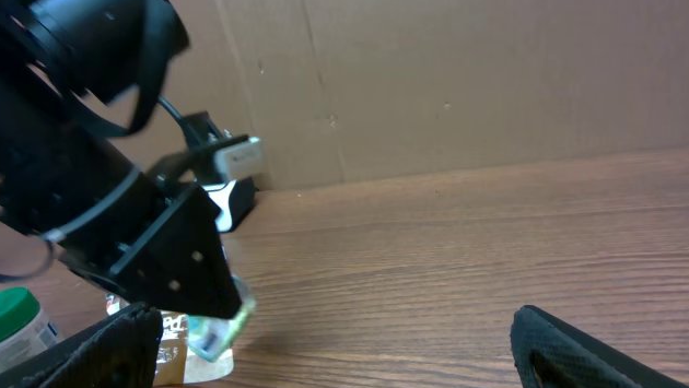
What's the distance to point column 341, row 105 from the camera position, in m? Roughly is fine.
~0.60 metres
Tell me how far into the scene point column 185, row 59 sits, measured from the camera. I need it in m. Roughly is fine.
~0.62 metres
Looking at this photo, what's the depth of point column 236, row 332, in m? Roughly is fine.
~0.27 metres
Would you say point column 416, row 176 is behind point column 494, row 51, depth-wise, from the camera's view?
Yes
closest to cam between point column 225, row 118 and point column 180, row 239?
Point column 180, row 239
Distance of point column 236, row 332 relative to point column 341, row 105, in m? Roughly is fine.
~0.42 metres
